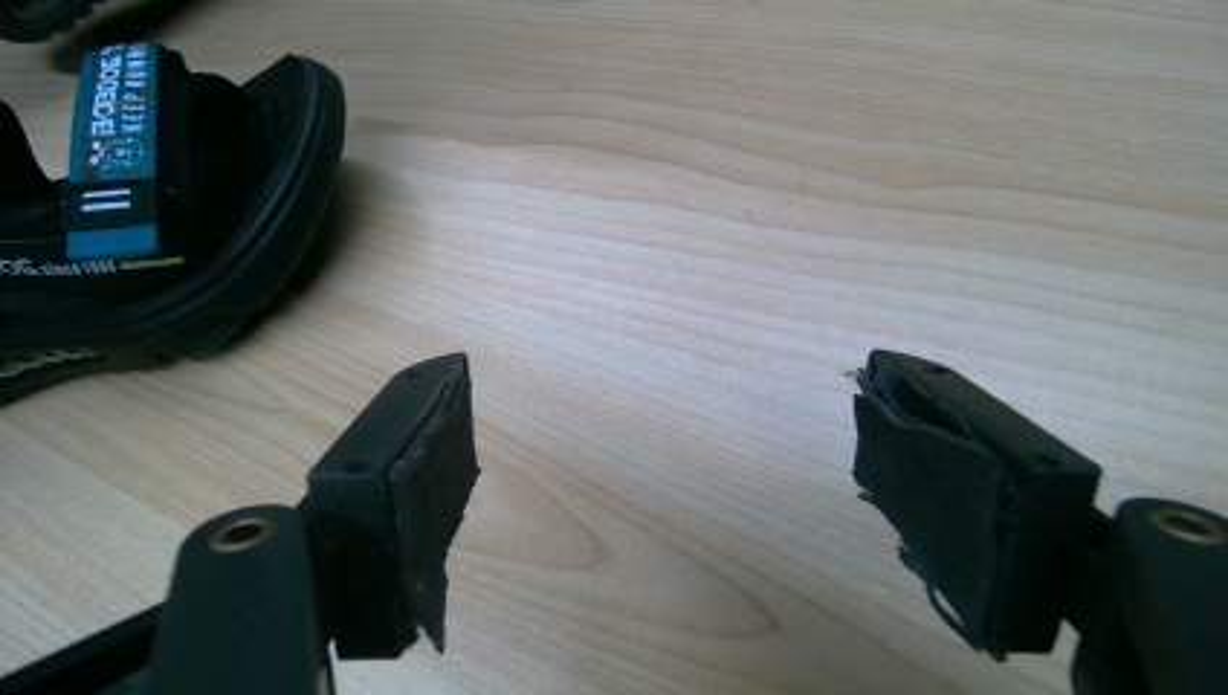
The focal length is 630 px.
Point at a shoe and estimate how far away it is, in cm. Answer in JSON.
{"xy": [154, 244], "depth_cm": 15.2}
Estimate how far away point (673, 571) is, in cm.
13.8
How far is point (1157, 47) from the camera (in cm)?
18.2
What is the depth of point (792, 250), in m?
0.172
